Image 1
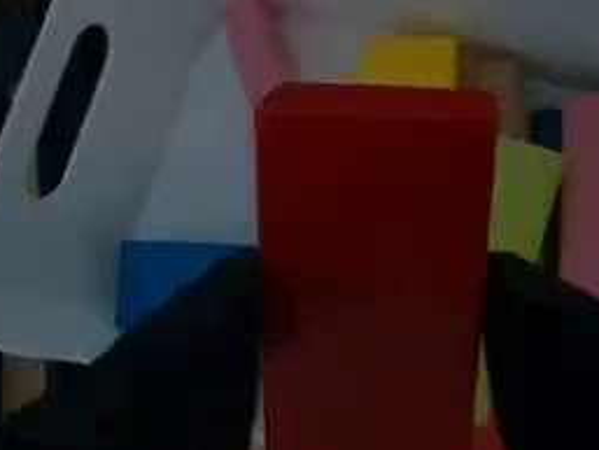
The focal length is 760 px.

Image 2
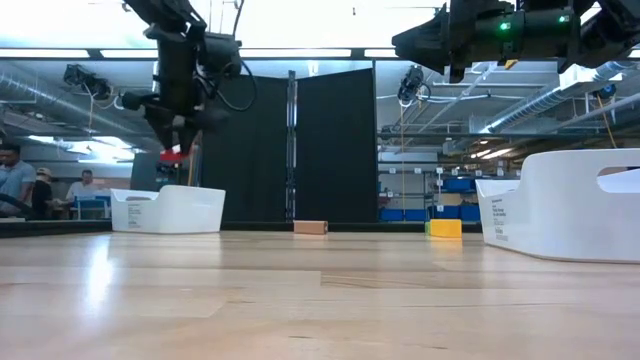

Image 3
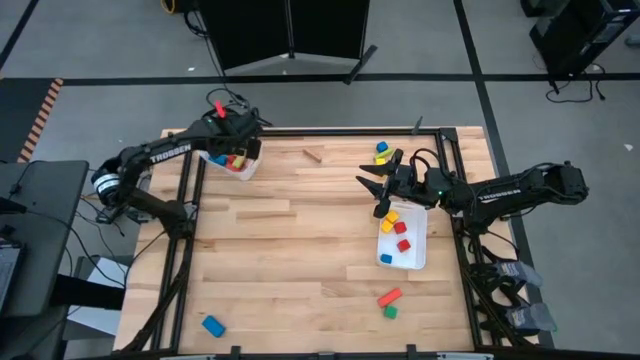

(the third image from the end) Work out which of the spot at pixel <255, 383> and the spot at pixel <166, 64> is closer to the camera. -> spot at pixel <255, 383>
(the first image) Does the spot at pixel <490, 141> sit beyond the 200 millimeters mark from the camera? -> no
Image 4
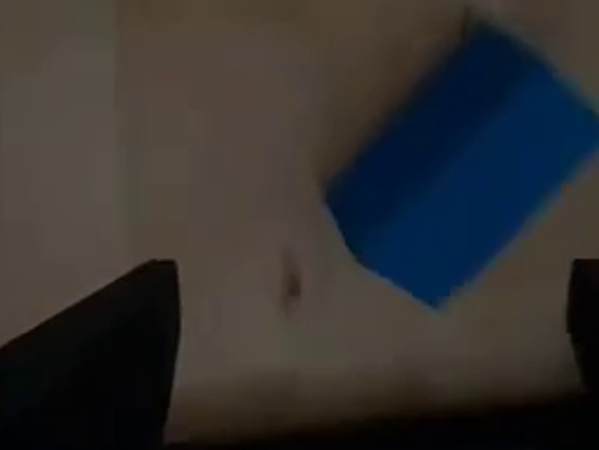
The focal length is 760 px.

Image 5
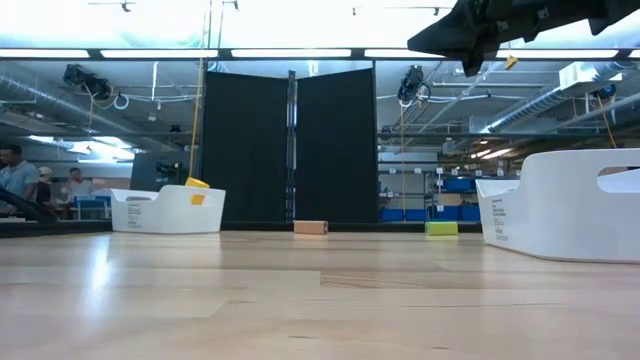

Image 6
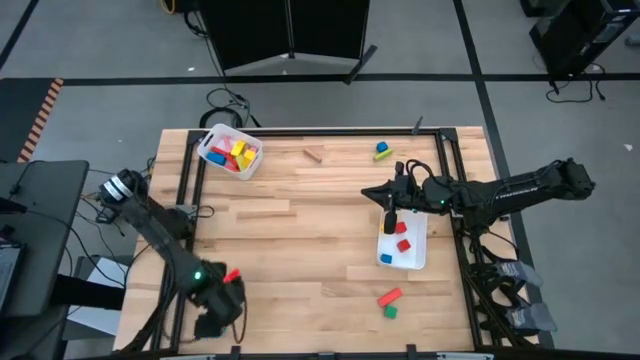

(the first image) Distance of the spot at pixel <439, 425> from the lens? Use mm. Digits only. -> 106
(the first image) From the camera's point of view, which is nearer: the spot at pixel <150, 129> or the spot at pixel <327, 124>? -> spot at pixel <327, 124>
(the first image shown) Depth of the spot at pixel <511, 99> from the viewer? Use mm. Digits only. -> 232
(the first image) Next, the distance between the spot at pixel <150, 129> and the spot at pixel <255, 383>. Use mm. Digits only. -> 181
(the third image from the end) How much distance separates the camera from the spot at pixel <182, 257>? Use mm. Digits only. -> 214
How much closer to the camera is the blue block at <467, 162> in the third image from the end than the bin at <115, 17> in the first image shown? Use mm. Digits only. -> 51
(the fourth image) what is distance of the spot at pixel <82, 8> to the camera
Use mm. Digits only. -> 172
